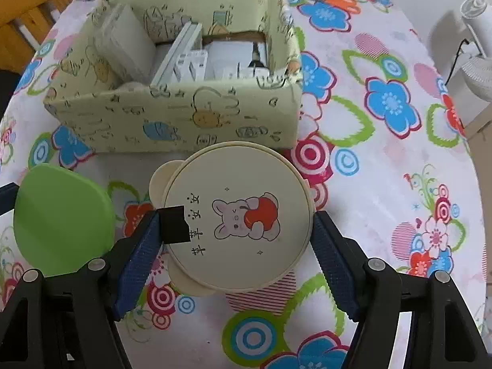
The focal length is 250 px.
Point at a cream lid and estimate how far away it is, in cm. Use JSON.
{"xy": [236, 218], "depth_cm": 11.2}
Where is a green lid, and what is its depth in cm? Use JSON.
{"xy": [63, 221], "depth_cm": 11.2}
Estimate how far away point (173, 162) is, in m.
0.119
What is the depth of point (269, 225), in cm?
11.1
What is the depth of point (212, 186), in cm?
11.6
